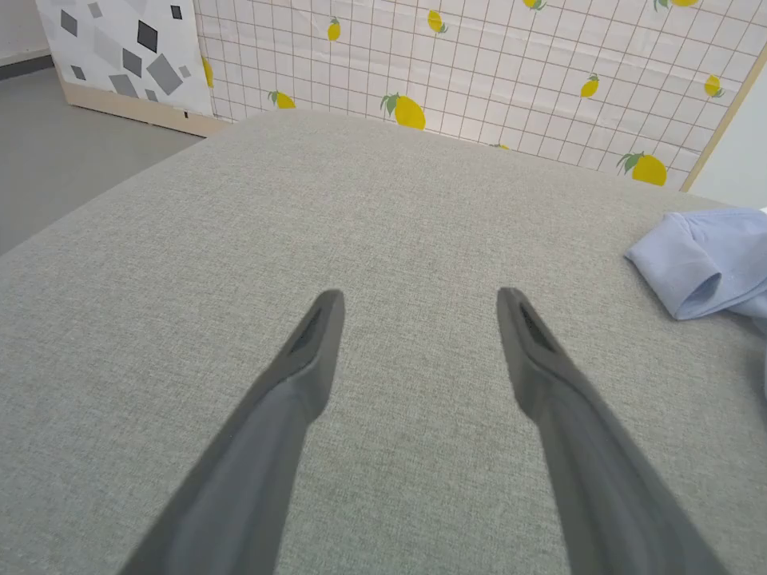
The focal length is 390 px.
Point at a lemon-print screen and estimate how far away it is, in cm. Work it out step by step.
Location: (494, 64)
Edge pixels: (211, 94), (737, 94)
Span in the image = 737 - 211 = 526 px
Physical span ≈ 125.4 cm
Distance from the camera = focal length * physical span / span in the image = 390 * 125.4 / 526 = 93.0 cm
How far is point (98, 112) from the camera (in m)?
1.221
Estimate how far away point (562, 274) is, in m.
0.270
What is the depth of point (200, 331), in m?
0.208
